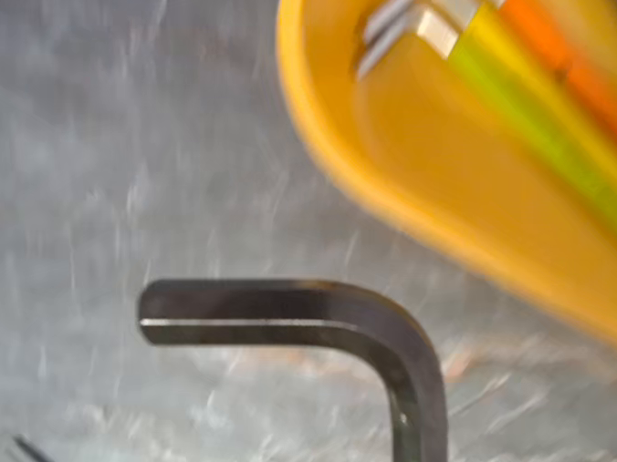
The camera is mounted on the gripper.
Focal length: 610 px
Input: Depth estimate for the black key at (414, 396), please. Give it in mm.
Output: 95 mm
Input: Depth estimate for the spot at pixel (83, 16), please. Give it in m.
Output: 0.234 m
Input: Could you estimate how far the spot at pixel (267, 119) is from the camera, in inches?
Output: 8.8 in
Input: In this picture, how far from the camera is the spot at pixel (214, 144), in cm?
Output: 22.4 cm
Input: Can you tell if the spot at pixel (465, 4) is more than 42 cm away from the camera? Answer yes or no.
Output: No
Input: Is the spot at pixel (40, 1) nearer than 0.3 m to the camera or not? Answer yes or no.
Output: Yes
